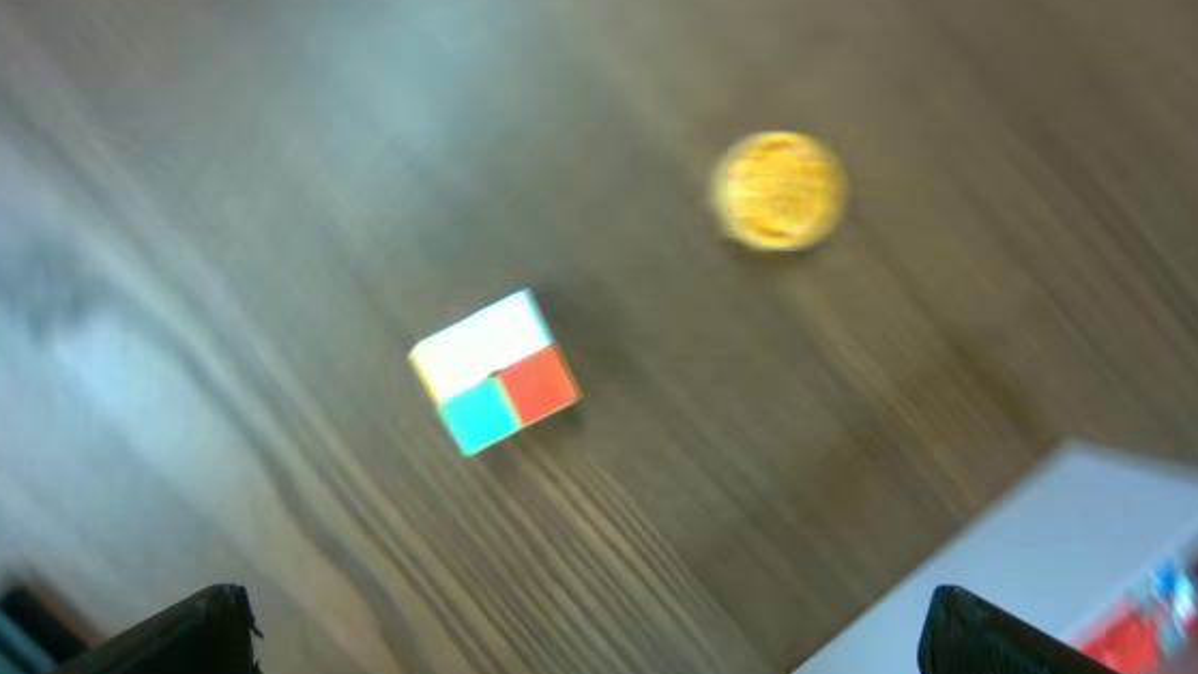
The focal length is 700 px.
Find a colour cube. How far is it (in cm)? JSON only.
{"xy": [492, 370], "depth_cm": 27.6}
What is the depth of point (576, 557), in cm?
33.7
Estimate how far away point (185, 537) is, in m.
0.32
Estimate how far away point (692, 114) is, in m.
0.32
